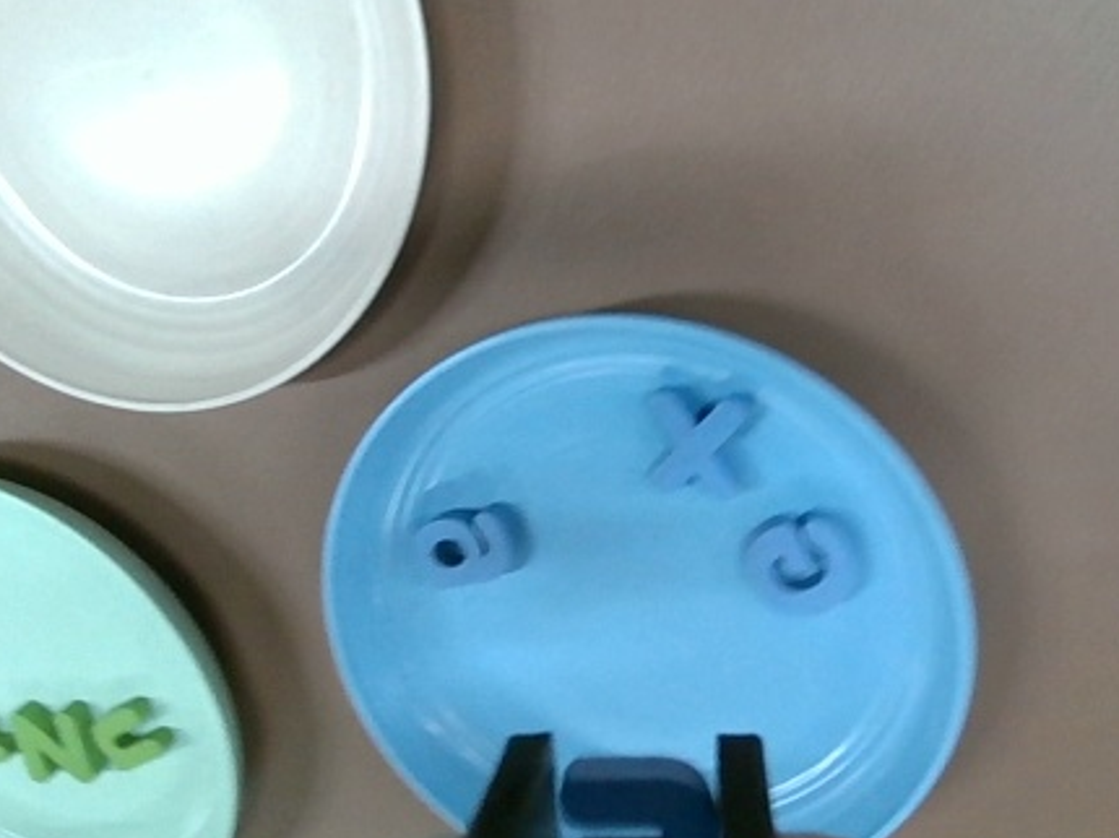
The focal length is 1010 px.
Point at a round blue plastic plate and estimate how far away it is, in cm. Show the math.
Location: (633, 636)
Endpoints: (325, 558), (969, 591)
Size in pixels = sqrt((969 - 325)^2 + (591 - 558)^2) = 645 px
Physical size ≈ 19.5 cm
Depth = focal length * physical size / size in pixels = 1010 * 19.5 / 645 = 30.5 cm
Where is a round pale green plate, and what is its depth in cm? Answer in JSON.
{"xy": [3, 602], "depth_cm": 36.5}
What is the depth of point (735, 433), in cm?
29.7
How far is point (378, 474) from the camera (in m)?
0.307
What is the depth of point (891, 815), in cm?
30.3
